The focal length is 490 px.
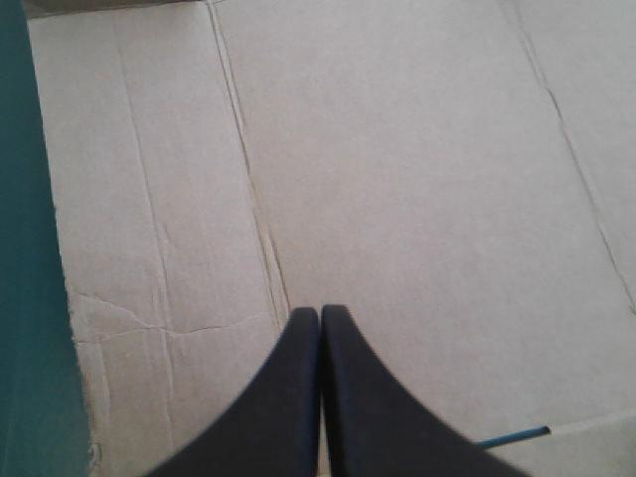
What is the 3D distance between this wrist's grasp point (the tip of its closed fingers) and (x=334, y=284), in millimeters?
146

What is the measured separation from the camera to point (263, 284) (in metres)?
0.267

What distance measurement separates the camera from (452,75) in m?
0.290

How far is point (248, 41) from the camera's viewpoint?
302 millimetres

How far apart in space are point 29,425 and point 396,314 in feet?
0.652

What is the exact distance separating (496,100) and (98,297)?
0.815 feet

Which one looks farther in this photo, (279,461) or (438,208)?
(438,208)

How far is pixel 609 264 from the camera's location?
0.260 m

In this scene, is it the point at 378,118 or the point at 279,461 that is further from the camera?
the point at 378,118

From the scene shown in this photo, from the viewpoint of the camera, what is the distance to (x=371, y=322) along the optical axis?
26.0 centimetres

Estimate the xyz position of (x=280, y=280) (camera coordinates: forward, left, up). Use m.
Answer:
(0.267, 0.018, -0.036)

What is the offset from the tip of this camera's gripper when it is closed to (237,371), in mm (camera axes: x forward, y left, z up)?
(136, 42, -50)

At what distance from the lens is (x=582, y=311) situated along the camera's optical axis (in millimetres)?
255

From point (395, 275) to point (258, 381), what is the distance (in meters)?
0.188

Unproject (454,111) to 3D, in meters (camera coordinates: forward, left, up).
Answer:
(0.284, -0.081, 0.059)

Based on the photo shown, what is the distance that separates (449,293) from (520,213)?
0.059m

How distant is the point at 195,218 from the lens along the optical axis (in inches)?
10.92

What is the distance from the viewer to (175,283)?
26.9 cm

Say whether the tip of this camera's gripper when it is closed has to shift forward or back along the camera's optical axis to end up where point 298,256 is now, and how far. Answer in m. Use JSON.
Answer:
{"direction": "forward", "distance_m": 0.150}

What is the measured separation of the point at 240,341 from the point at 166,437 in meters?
0.059

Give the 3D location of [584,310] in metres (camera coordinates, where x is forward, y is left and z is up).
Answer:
(0.255, -0.139, -0.050)

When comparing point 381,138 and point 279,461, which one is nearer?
point 279,461

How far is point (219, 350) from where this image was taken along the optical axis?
0.259 meters

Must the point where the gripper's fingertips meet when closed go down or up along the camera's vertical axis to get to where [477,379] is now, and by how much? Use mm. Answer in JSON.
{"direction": "down", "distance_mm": 52}

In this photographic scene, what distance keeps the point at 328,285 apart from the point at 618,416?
155 mm
